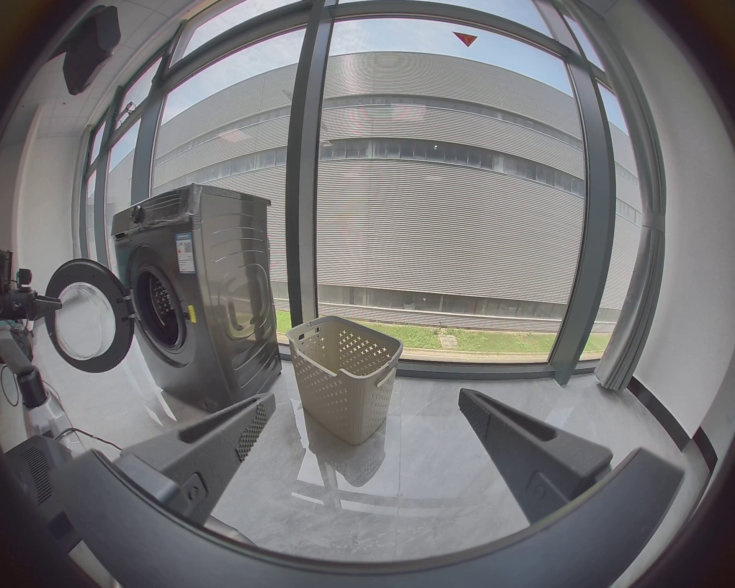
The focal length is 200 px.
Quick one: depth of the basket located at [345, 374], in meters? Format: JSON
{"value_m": 0.503}
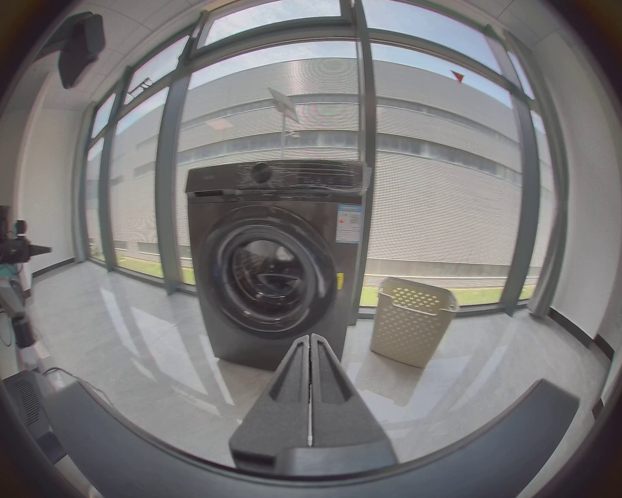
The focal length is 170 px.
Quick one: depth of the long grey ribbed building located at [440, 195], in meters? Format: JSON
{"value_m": 0.897}
